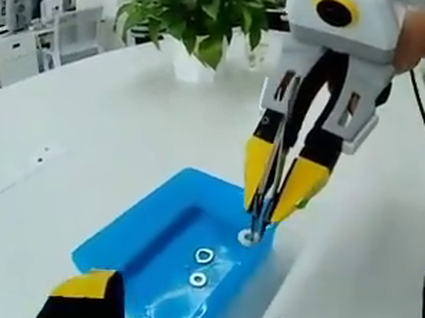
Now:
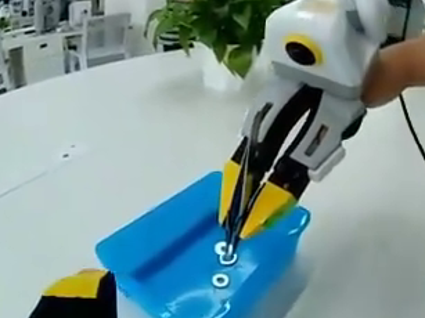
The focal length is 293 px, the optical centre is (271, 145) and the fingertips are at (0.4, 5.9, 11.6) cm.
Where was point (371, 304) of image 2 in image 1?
[354, 295]
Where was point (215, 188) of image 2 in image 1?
[189, 185]
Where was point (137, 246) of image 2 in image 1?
[114, 250]
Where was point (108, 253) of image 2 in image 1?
[85, 259]
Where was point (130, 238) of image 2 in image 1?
[107, 242]
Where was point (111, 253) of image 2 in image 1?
[88, 259]
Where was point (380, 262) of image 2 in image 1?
[361, 251]
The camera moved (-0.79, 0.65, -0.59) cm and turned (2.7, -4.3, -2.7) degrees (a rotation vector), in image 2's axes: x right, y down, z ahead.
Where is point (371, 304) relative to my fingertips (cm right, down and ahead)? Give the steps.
In image 1: (354, 295)
Lens distortion: too large to triangulate
Depth by eye ≈ 23.7 cm
Right of the camera ≈ 9.6 cm
Down from the camera ≈ 15.2 cm
Offset = (right, down, depth) − fingertips = (9.6, 15.2, 23.7) − (0.4, 5.9, 11.6) = (9.2, 9.3, 12.1) cm
Would closing now pinch that exact spot? no
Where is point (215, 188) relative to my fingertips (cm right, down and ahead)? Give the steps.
In image 1: (189, 185)
Lens distortion: small
Corrected for the turn = (189, 185) rotated by (-2.7, 4.3, 2.7) degrees = (210, 195)
Shift in y = 195 − 188 = 7 px, too small to triangulate
Depth by eye ≈ 32.4 cm
Right of the camera ≈ -6.3 cm
Down from the camera ≈ 4.9 cm
Offset = (right, down, depth) − fingertips = (-6.3, 4.9, 32.4) − (0.4, 5.9, 11.6) = (-6.7, -1.0, 20.8) cm
Would closing now pinch that exact spot? no
